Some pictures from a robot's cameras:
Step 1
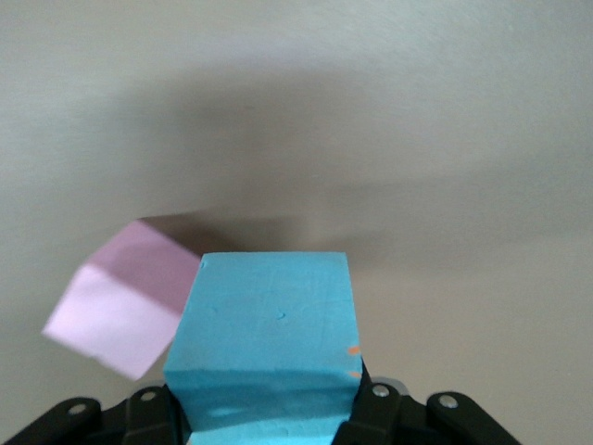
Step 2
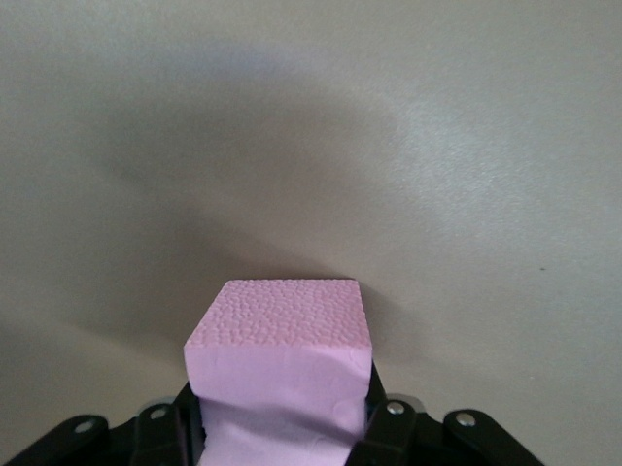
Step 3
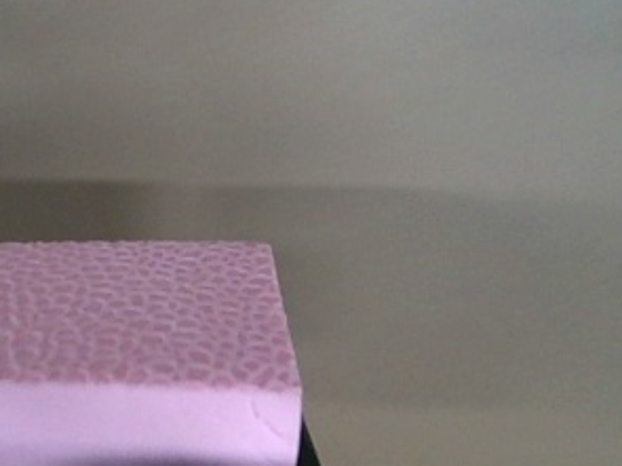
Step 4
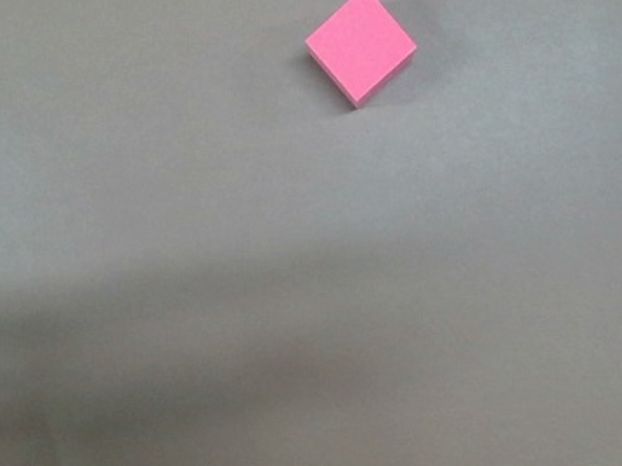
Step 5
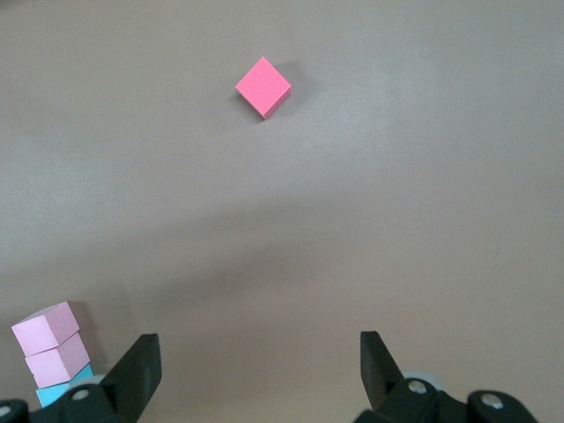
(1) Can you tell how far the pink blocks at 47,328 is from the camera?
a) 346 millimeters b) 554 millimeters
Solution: b
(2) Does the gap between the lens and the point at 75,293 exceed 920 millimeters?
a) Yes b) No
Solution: b
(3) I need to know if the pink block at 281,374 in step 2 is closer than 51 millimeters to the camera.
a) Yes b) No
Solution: b
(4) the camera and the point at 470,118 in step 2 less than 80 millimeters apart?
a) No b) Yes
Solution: a
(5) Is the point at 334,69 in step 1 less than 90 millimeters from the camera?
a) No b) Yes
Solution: a
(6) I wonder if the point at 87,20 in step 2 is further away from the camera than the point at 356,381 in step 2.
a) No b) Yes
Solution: b
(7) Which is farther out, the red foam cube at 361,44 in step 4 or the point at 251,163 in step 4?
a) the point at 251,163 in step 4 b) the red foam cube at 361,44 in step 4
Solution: a
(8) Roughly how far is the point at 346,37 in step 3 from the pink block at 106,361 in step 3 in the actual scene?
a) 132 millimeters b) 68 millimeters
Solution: a
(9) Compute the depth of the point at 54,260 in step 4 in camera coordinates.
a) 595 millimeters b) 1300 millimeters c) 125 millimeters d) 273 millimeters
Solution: a
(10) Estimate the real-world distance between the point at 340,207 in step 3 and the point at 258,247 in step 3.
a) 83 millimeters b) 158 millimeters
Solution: a
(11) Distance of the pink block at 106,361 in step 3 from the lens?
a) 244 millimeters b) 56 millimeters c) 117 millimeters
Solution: c
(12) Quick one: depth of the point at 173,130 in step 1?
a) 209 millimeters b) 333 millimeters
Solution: a
